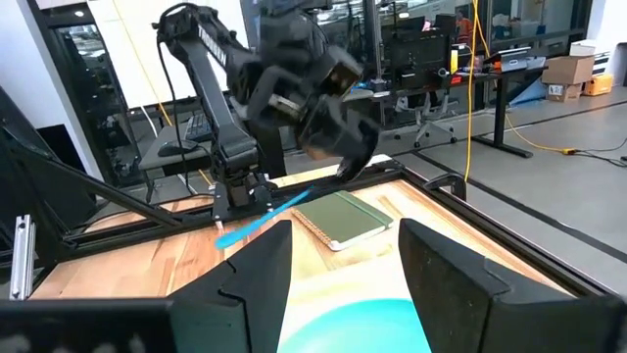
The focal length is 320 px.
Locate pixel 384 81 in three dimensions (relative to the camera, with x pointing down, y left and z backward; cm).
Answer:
(-68.6, -45.9, -229.8)

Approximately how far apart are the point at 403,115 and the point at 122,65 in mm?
2670

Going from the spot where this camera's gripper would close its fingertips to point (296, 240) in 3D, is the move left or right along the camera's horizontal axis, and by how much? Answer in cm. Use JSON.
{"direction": "left", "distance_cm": 5.3}

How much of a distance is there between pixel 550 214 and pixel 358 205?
1813mm

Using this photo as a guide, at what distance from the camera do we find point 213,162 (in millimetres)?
631

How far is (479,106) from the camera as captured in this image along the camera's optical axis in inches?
149.24

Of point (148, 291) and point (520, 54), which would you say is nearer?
point (148, 291)

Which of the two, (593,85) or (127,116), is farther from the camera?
(593,85)

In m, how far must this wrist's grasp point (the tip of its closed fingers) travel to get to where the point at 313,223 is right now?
0.48

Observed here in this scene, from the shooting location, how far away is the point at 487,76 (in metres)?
2.42

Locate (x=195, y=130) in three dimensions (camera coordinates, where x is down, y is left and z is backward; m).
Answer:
(-0.159, 0.433, -1.098)

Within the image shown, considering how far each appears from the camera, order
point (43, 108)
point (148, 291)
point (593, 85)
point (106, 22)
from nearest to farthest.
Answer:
point (148, 291) < point (106, 22) < point (43, 108) < point (593, 85)

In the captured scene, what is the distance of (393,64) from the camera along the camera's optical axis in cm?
219.2

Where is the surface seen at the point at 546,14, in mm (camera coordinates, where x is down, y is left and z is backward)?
(-2045, -2831, -3971)

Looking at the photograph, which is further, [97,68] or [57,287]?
[97,68]

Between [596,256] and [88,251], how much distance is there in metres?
2.01

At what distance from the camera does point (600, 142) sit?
8.945 ft

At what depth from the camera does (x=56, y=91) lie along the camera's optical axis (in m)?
2.82

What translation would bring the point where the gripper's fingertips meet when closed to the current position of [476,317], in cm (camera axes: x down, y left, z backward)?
(0.9, -2.1, 4.6)

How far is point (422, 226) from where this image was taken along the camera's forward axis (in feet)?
0.32

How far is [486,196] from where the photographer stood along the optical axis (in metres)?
2.17

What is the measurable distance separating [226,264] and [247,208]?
604mm

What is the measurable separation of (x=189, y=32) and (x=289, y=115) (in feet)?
1.12

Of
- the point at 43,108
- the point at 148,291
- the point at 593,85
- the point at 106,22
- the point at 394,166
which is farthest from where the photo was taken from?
the point at 593,85

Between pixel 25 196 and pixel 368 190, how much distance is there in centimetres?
63.0

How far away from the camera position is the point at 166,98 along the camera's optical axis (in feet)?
8.74

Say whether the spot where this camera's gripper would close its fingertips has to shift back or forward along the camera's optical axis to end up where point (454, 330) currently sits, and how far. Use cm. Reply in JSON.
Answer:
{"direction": "back", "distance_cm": 3.8}
